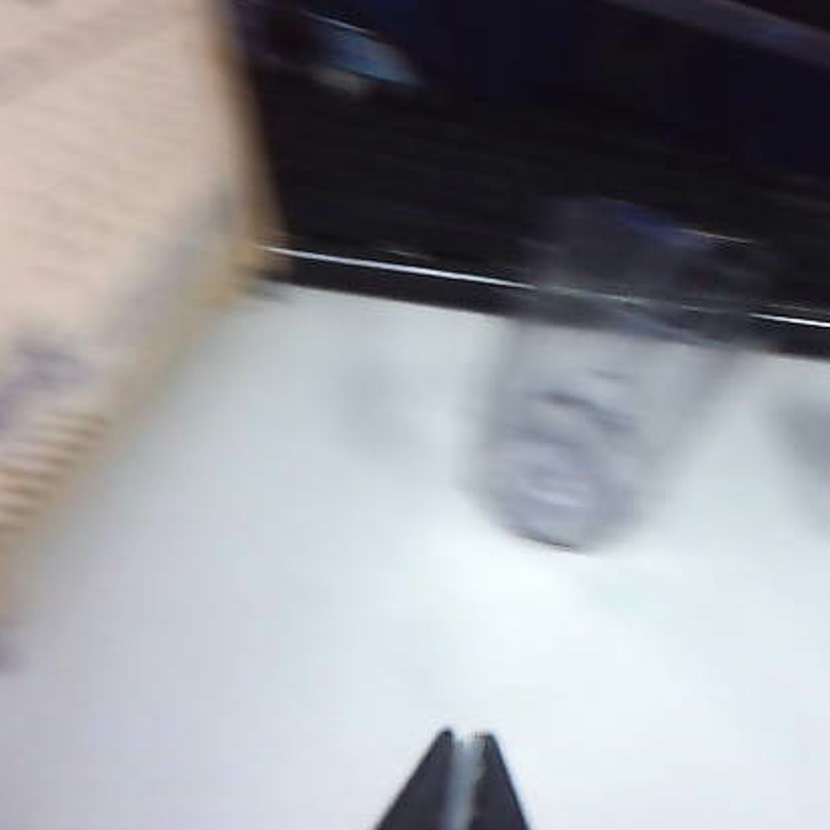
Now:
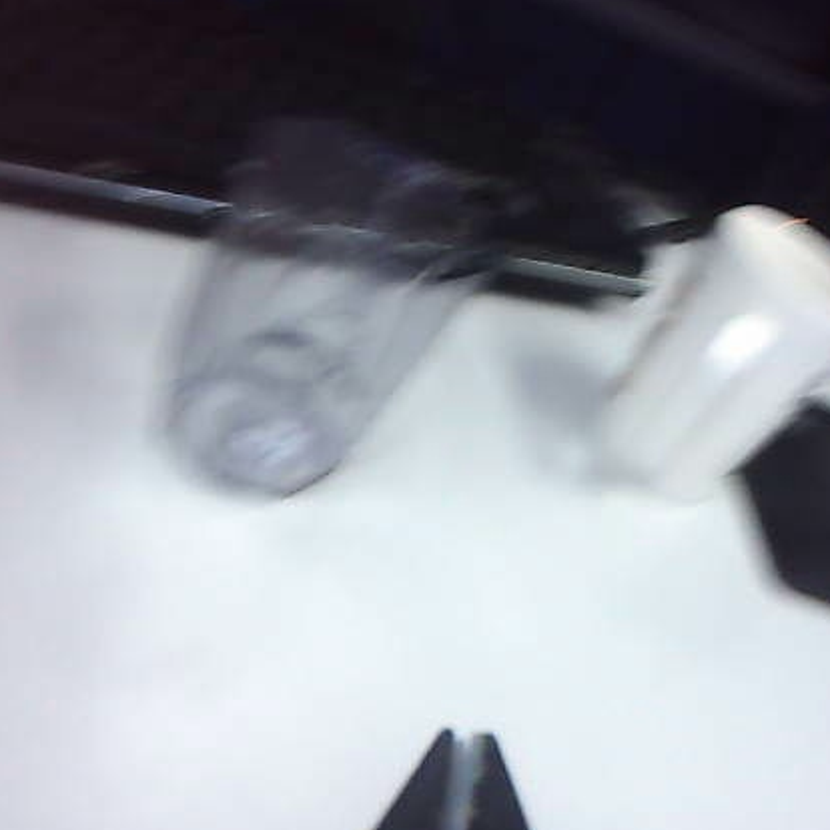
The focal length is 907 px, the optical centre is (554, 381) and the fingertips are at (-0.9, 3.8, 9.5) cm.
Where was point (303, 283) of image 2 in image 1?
[592, 350]
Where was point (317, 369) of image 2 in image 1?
[605, 428]
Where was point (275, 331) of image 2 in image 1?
[568, 394]
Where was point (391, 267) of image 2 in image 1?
[664, 332]
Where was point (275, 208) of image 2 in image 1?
[571, 285]
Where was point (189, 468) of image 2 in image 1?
[499, 518]
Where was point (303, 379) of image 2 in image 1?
[594, 437]
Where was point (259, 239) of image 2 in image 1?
[553, 312]
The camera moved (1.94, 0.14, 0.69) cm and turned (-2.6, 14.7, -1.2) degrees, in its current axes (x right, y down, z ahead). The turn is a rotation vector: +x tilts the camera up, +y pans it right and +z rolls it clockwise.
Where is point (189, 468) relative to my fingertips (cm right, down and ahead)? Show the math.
In image 1: (499, 518)
Lens distortion: small
Corrected for the turn = (499, 518) rotated by (2.6, -14.7, 1.2) degrees = (255, 478)
Shift in x = 255 - 189 = 66 px
Pixels from centre = 255 - 554 = -299 px
Depth = (focal length × move right - pixels from centre × move ahead) / shift = (907 × 1.94 - (-299) × 0.69) / 66 = (1759.58 - (-206.31)) / 66 = 1965.89 / 66 = 29.8 cm
Right of the camera = (x - centre x) × depth / focal length = (189 - 554) × 29.8 / 907 = -12.0 cm
Down from the camera = (y - centre y) × depth / focal length = (468 - 381) × 29.8 / 907 = 2.9 cm
From the fingertips = (right, down, depth) - fingertips = (-12.0, 2.9, 29.8) - (-0.9, 3.8, 9.5) = (-11.1, -0.9, 20.3) cm
Would closing now pinch that exact spot? no
